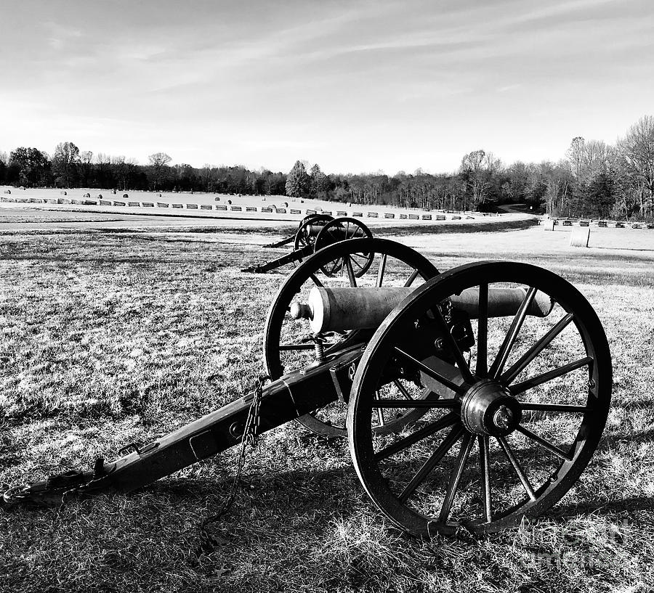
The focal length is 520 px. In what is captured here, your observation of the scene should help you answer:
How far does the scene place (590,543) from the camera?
2.37m

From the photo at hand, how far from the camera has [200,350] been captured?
5.27m

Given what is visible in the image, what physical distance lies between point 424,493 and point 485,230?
38.4 meters

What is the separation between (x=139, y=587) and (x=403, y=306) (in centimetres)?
151

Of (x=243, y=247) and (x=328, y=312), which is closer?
(x=328, y=312)

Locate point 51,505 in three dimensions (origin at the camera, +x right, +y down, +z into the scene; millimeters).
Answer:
(-1278, 973, 2408)

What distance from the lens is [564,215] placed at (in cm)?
6606

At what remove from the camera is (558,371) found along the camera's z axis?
2.36 m

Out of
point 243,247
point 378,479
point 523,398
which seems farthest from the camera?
point 243,247

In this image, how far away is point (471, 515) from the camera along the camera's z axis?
257 centimetres

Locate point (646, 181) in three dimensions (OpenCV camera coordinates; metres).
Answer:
(34.13, -12.27, 55.38)

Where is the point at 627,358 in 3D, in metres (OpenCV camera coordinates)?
(3.07, 0.64, 5.30)

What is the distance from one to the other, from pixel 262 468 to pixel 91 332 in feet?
12.1

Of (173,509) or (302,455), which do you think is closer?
(173,509)

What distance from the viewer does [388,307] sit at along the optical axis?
2.38m

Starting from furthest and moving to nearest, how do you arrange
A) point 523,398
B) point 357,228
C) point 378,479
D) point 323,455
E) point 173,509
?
point 357,228
point 523,398
point 323,455
point 173,509
point 378,479

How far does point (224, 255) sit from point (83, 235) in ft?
25.3

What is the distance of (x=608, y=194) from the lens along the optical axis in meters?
61.3

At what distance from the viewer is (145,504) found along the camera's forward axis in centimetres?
254

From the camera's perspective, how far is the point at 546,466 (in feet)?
10.0

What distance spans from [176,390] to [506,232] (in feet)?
125

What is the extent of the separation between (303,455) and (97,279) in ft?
24.0

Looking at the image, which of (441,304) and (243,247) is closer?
(441,304)
